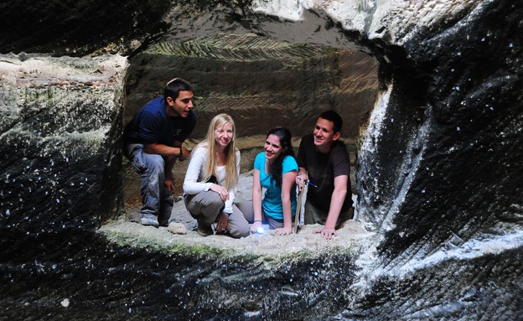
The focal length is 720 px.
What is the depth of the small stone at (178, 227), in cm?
335.7
